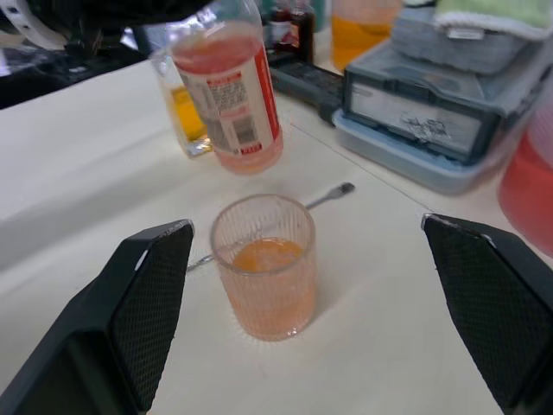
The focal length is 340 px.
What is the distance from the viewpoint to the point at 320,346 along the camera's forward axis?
10.18 inches

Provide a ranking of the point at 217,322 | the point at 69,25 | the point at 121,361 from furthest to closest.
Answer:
the point at 217,322 > the point at 69,25 > the point at 121,361

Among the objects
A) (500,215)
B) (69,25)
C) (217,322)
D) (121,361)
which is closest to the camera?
(121,361)

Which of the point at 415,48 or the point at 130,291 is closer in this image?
the point at 130,291

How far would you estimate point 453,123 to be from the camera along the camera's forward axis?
0.32 meters

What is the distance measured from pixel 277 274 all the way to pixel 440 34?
0.29m

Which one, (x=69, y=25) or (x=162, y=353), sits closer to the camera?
(x=162, y=353)

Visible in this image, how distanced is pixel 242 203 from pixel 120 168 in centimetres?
25.9

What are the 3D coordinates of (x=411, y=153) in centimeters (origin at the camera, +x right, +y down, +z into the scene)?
(14.0, -5.4, 35.2)

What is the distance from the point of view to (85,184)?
16.00 inches

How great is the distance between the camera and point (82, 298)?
0.06 metres

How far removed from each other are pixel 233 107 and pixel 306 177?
6.32 inches

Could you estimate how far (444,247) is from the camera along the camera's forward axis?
0.300 ft

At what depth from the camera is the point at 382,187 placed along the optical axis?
374 mm

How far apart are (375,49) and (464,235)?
38.0 centimetres

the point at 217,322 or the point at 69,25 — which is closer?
the point at 69,25

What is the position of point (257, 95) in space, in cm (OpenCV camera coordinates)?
(-1.5, -8.3, 25.6)

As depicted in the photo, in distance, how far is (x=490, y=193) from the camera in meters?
0.35

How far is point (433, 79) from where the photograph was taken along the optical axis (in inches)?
13.04

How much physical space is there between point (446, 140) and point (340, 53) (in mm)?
274

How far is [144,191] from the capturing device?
392 mm

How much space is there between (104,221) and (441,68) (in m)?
0.39

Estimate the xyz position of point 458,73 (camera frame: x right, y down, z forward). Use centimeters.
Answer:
(18.2, -13.3, 33.7)
